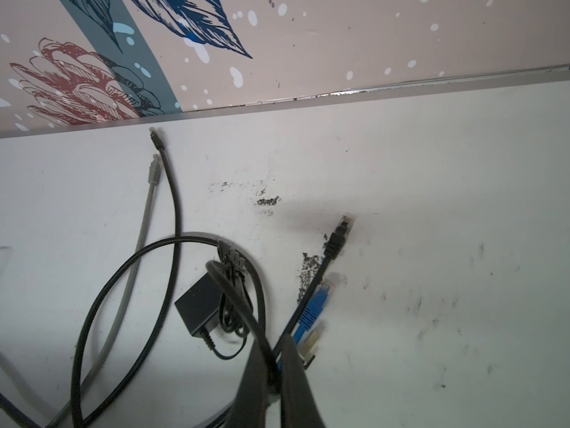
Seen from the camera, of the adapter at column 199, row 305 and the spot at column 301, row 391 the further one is the adapter at column 199, row 305.
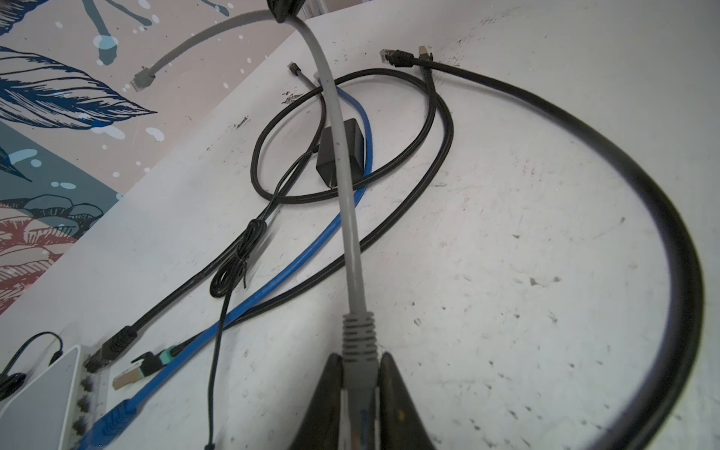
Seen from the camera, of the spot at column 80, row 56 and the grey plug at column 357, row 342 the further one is the spot at column 80, row 56.
